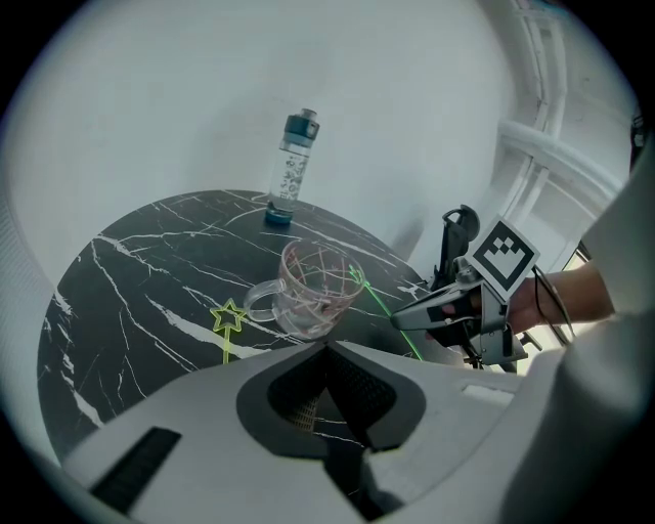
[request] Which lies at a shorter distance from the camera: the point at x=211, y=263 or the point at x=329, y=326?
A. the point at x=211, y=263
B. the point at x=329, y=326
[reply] B
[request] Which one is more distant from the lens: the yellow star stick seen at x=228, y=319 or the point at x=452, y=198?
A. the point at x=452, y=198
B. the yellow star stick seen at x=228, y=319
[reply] A
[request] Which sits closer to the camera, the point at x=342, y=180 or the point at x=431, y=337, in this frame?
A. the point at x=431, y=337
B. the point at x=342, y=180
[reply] A
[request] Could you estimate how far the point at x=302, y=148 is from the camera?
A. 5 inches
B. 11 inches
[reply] B
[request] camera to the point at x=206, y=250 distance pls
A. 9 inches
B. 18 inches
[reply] A
